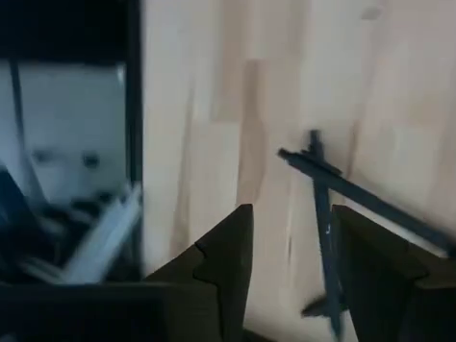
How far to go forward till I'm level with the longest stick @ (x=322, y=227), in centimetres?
9.7
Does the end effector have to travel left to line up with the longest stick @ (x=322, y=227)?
No.
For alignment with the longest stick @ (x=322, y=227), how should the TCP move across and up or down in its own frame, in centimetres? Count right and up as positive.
(2.8, -6.2)
